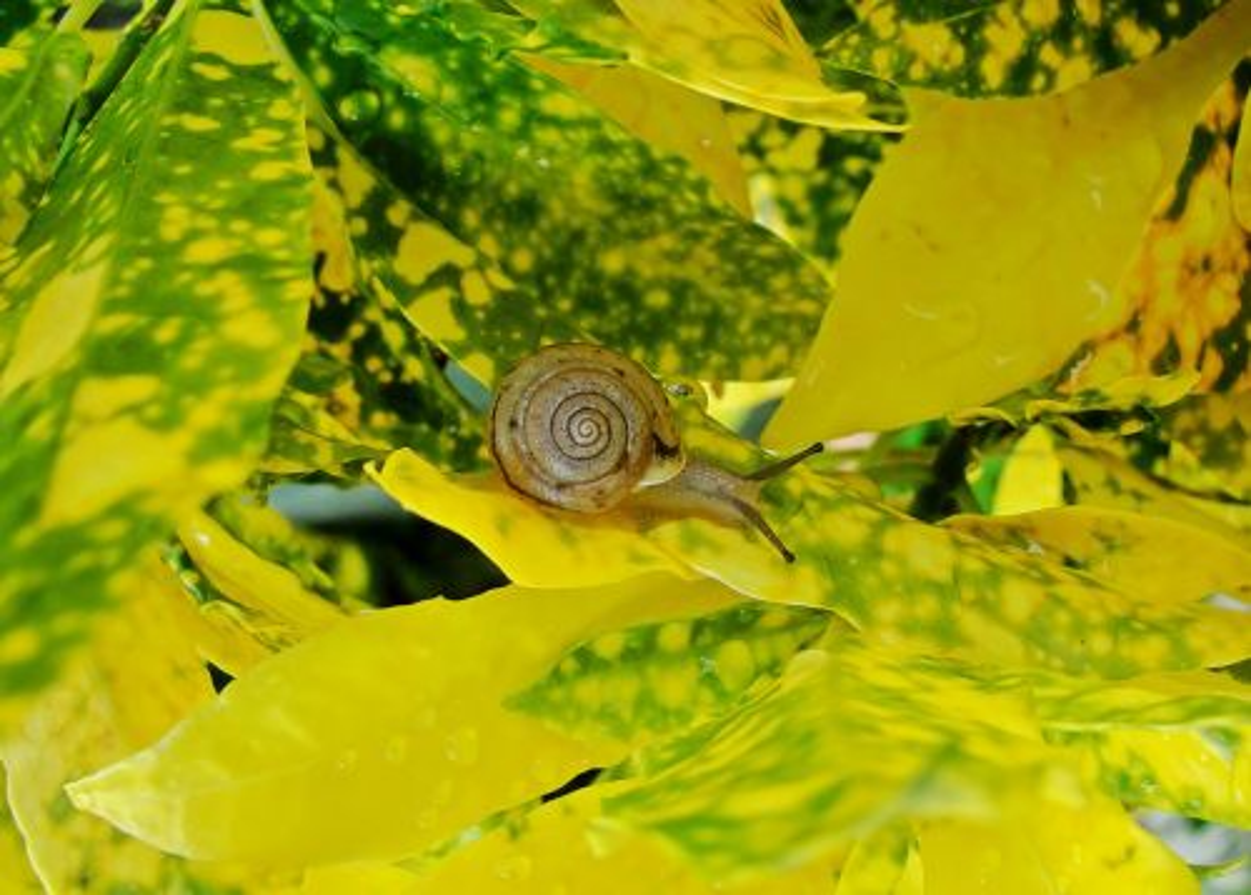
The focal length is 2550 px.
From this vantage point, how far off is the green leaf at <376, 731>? Around 27 cm
